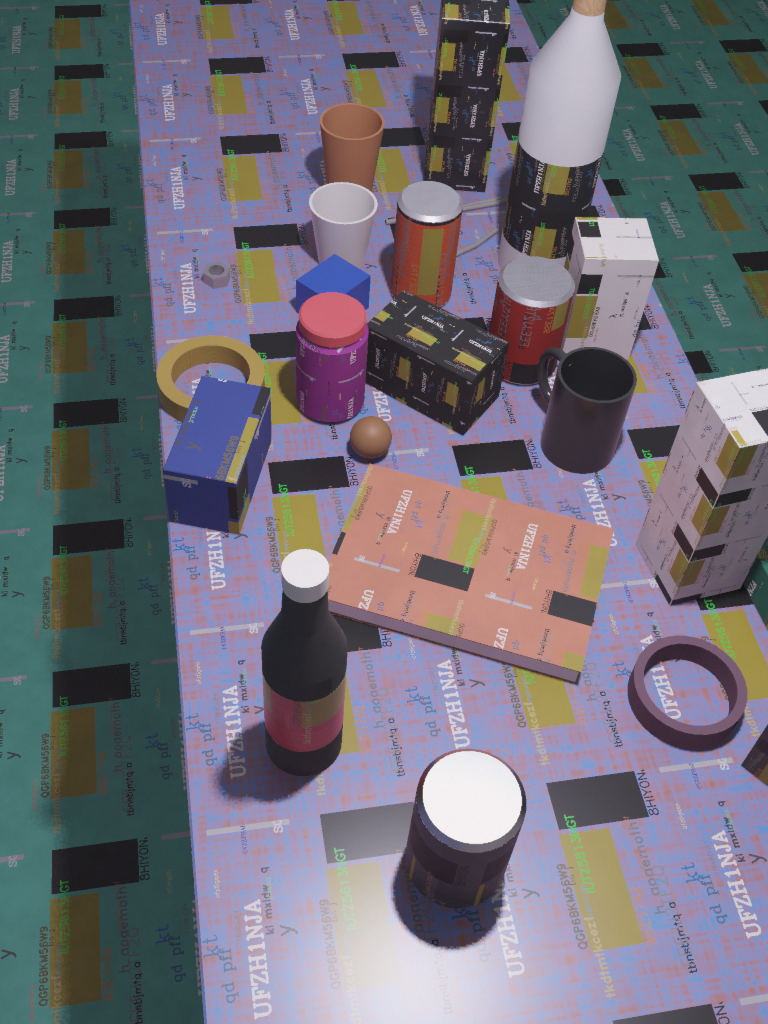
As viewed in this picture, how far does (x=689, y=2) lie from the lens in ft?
11.303

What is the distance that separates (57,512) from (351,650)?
1.288 metres

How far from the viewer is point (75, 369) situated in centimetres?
234.5

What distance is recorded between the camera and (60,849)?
1.721m

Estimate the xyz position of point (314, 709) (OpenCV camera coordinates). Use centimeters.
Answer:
(-4.9, 13.9, 81.3)

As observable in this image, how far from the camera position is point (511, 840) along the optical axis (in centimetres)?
76.1

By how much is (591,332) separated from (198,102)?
0.622 meters

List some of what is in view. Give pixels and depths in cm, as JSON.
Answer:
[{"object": "mug", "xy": [581, 420], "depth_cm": 104.9}, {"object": "box", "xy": [712, 492], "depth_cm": 90.2}]

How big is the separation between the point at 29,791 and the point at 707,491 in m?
1.258

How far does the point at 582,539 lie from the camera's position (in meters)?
1.027

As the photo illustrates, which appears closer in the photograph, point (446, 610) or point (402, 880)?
point (402, 880)

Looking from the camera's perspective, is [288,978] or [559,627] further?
[559,627]

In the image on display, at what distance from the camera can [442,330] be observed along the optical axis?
110.6cm

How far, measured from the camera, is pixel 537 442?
112.5cm

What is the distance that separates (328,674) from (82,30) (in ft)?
9.404

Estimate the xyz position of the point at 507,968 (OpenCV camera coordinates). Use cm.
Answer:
(8.6, 31.9, 81.0)

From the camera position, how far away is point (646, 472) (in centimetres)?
110.9

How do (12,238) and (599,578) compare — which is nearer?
(599,578)
